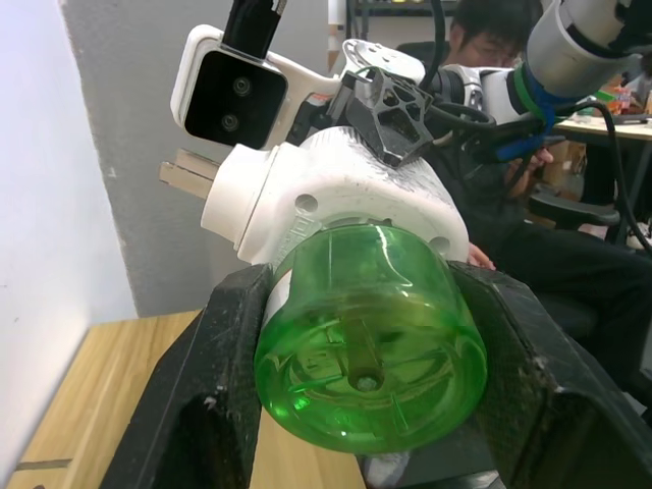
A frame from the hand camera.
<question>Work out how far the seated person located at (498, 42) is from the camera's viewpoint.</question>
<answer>88.8 centimeters</answer>
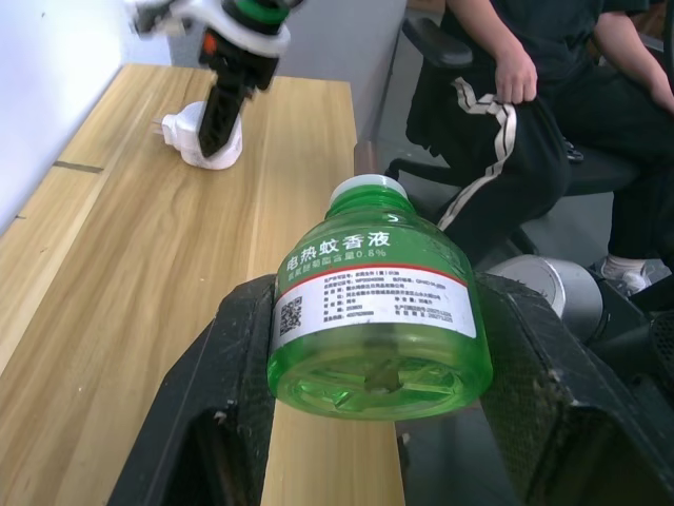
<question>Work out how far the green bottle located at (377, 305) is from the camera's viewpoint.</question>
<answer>6.6 centimeters</answer>
